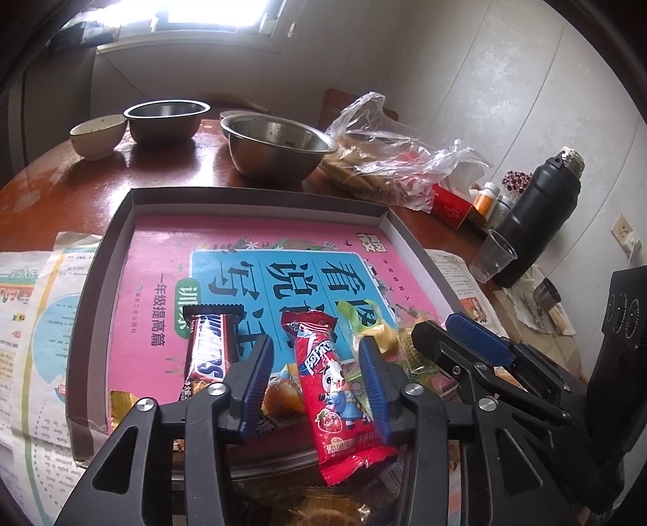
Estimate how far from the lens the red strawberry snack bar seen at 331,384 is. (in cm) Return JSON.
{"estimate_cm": 10.9}
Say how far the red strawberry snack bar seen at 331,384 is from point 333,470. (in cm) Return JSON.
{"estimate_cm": 4.1}
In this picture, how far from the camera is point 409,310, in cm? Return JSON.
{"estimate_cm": 23.2}
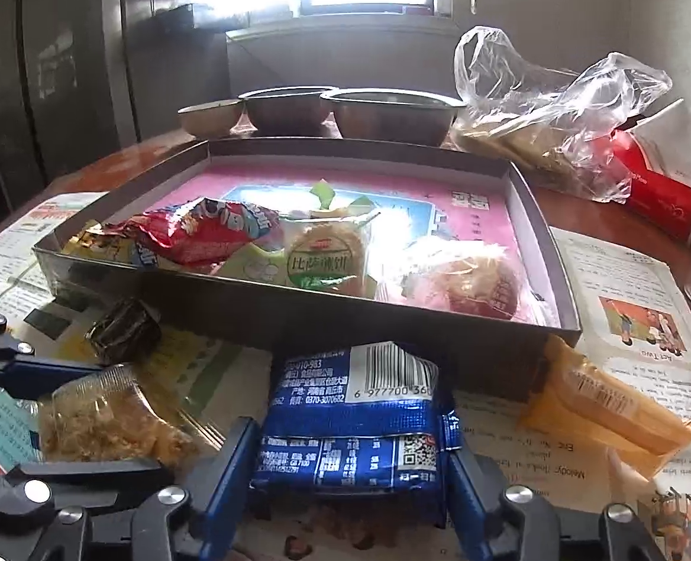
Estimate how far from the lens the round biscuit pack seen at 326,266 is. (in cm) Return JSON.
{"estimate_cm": 14.2}
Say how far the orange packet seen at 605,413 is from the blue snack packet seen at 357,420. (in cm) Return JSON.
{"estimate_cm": 8.3}
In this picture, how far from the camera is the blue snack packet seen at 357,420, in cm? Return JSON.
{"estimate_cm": 9.9}
